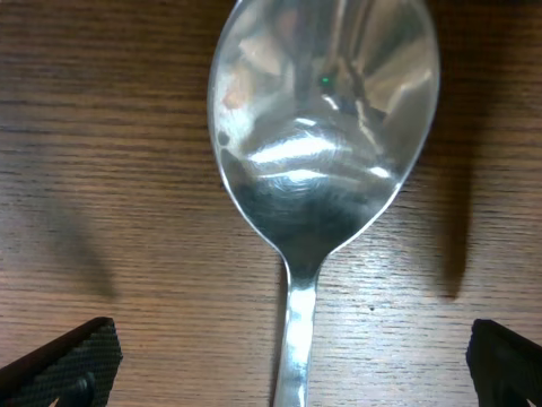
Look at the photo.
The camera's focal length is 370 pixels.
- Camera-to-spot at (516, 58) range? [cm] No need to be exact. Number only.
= 7
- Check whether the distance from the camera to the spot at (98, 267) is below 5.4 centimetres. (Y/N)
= N.
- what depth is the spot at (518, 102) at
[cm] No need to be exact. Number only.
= 8
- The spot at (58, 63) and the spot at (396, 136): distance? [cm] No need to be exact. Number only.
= 7
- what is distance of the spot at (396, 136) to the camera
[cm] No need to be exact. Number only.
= 7
